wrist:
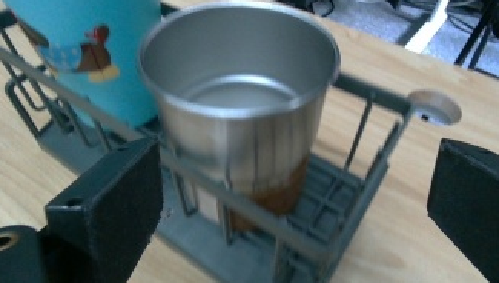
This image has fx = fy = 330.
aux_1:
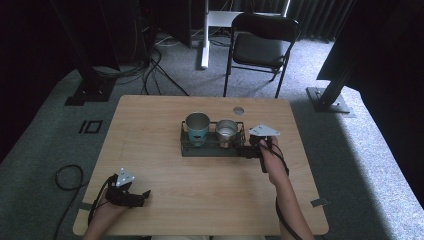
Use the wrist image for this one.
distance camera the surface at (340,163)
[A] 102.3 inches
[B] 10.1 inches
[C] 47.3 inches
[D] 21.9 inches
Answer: B
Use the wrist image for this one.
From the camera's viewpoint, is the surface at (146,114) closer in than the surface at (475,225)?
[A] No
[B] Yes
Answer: A
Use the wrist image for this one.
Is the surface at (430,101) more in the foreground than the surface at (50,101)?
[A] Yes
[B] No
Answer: B
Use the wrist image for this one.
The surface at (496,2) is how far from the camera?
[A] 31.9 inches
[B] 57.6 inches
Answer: A
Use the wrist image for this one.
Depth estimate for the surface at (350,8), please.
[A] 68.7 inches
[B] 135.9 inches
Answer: A
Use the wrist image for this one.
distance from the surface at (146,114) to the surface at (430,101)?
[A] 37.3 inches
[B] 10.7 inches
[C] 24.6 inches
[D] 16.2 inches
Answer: B
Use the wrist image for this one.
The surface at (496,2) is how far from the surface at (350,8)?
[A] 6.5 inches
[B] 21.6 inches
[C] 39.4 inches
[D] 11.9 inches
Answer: C
